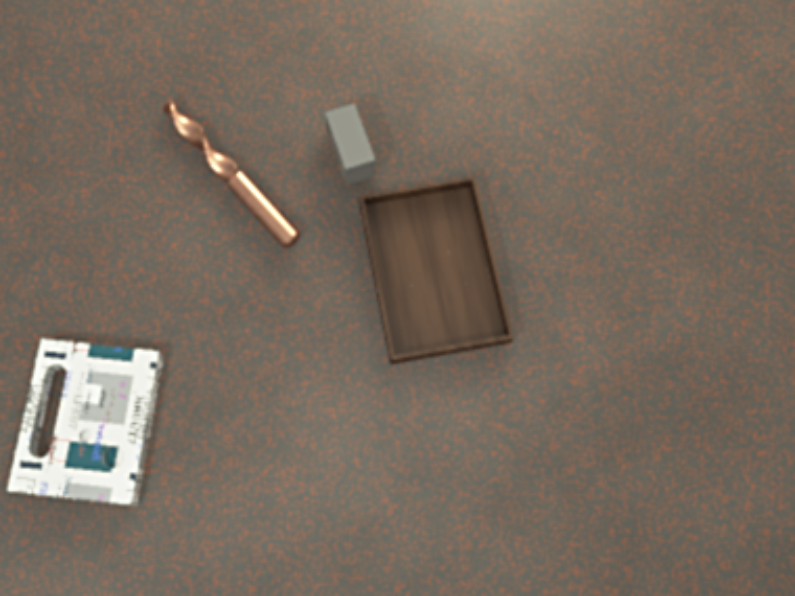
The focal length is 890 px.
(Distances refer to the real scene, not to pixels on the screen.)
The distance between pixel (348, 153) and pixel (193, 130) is 95 mm.
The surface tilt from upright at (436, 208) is 90°.
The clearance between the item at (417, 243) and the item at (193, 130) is 36 mm.
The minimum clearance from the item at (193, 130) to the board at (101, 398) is 88 mm.
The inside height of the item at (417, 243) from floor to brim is 11 mm.
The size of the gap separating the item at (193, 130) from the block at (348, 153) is 40 mm.
